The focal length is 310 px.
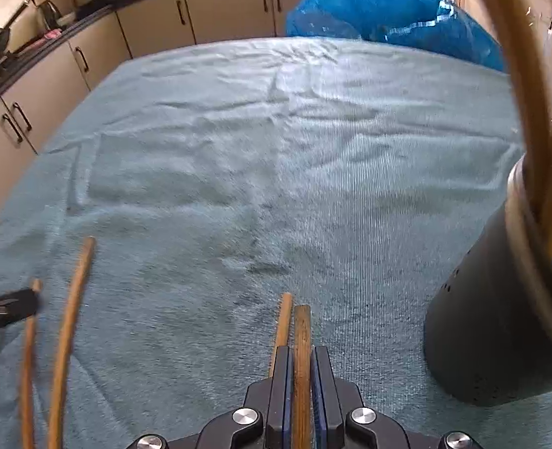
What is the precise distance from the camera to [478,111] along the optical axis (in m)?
0.259

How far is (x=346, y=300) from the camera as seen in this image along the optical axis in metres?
0.153

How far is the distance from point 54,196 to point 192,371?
22.1cm

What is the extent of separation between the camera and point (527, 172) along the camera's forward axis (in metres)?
0.061

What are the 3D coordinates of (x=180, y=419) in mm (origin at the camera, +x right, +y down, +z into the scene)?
(-48, 91, 122)

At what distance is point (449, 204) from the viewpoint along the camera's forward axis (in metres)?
0.185

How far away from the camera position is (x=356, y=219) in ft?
0.601

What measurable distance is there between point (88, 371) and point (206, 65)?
1.167ft

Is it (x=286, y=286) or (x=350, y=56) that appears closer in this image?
(x=286, y=286)

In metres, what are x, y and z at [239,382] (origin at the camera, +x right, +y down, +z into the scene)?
(-0.019, 0.074, 0.132)

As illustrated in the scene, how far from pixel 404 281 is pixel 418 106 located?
0.191 meters

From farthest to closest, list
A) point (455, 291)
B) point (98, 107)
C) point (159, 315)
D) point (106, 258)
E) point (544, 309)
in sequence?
point (98, 107) → point (106, 258) → point (159, 315) → point (455, 291) → point (544, 309)

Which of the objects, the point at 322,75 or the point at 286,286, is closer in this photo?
the point at 286,286

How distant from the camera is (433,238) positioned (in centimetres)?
17.1

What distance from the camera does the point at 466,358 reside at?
0.094 meters

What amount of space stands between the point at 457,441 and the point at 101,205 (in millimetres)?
255

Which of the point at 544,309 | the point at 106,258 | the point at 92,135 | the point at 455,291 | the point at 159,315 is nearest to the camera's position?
the point at 544,309

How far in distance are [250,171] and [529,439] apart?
0.805ft

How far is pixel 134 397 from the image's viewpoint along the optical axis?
0.129 meters

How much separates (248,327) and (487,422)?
0.444ft

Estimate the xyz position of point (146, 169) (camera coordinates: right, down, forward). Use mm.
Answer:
(-105, -47, 233)

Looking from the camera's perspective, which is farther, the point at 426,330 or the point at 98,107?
the point at 98,107

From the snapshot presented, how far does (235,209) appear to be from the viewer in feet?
0.642
